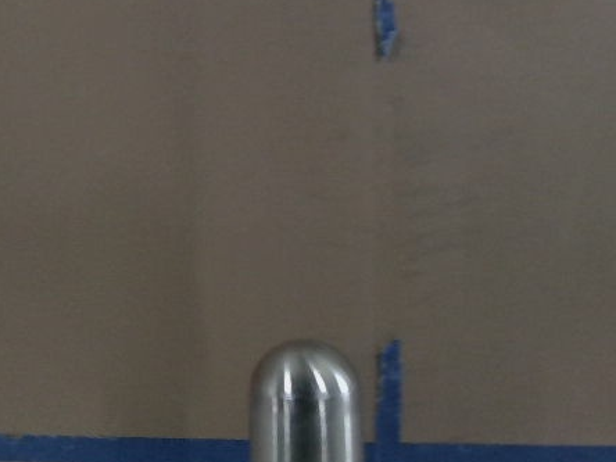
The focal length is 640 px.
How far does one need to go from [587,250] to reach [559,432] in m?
0.070

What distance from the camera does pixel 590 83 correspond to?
0.264 meters

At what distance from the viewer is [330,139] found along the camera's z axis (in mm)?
254

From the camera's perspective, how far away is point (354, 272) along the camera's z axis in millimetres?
250

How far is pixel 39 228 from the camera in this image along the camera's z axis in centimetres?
24.3

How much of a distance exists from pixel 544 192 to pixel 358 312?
0.285 ft

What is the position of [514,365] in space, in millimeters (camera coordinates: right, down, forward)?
(78, 51, 252)

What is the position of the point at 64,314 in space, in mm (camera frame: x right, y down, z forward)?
(-93, 32, 241)

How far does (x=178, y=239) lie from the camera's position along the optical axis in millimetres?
247

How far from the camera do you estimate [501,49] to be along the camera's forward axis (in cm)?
26.3

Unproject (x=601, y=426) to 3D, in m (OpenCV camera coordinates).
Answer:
(0.111, 0.074, 0.252)

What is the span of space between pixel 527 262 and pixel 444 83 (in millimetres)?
77

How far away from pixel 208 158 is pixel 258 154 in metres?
0.020

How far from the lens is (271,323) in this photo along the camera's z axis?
24.6cm

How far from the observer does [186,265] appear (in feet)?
0.807

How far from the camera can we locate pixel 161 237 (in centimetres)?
24.6

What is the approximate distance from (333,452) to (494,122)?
0.160 m

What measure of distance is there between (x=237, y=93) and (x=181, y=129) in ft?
0.087
